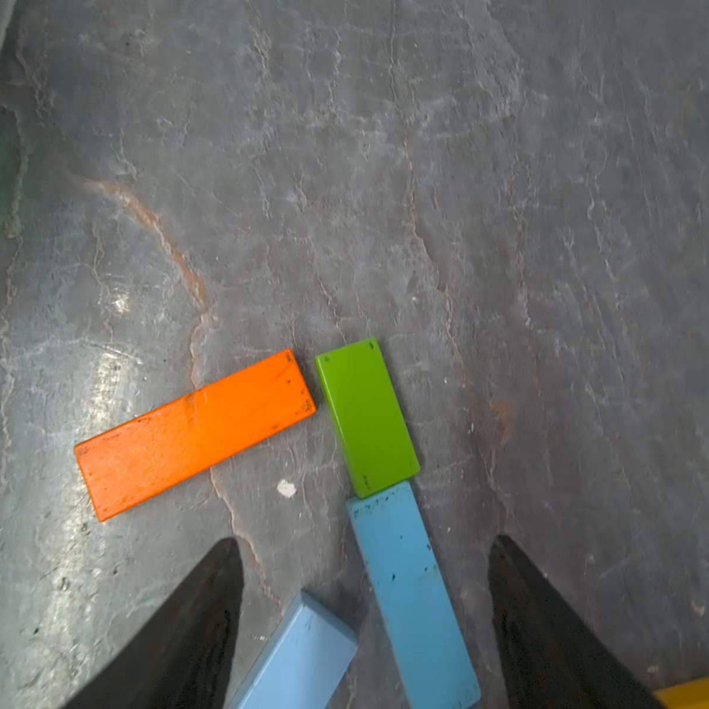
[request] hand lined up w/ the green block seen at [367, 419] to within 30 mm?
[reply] Yes
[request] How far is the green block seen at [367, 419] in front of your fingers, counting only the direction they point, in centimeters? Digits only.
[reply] 8.0
